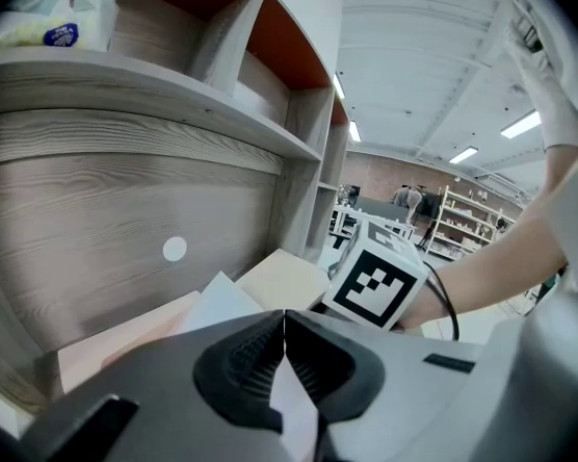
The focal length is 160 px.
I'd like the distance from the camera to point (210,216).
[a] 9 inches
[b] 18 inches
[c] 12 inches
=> c
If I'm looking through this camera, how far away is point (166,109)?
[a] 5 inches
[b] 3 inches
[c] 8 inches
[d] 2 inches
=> a
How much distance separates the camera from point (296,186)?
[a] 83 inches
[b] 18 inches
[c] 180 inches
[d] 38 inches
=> b
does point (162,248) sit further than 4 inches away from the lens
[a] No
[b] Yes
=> b
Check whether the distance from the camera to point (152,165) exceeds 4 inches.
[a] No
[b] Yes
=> b
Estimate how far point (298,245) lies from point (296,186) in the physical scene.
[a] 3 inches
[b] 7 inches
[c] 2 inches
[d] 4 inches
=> b
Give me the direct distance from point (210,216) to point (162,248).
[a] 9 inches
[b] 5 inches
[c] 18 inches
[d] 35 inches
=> b
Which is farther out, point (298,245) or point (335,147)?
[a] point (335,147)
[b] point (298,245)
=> a
